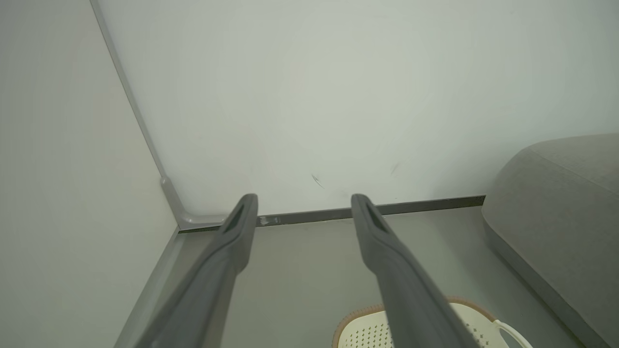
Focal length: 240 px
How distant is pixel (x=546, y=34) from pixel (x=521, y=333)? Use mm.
789 millimetres

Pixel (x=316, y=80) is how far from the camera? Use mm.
660 millimetres

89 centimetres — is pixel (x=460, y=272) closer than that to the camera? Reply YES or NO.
YES

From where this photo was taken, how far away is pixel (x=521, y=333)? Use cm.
51.8 centimetres

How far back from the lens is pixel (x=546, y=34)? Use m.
0.602 metres

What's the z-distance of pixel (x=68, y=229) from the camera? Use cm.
43.5 centimetres

